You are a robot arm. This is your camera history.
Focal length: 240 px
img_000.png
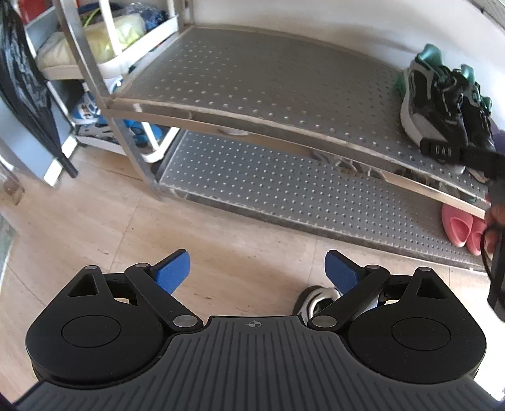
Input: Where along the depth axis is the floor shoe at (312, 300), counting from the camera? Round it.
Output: About 39 cm.
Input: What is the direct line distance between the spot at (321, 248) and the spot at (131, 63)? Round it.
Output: About 54 cm.
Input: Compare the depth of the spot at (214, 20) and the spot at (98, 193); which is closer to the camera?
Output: The spot at (214, 20).
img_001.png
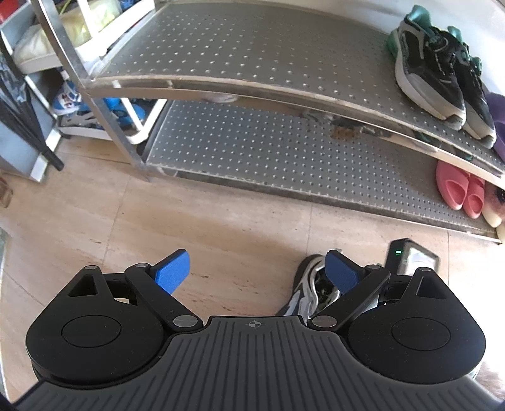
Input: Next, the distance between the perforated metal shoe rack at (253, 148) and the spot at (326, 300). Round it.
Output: About 35 cm.
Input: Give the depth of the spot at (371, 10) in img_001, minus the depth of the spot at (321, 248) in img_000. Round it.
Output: -21 cm.
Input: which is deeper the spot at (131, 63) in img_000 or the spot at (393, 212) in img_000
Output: The spot at (393, 212) in img_000.
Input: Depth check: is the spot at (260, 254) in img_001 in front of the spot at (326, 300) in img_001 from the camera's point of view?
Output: No.
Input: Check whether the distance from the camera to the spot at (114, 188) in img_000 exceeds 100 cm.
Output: No.
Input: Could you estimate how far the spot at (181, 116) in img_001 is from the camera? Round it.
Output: About 54 cm.
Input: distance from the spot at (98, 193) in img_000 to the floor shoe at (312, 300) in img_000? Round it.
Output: About 60 cm.
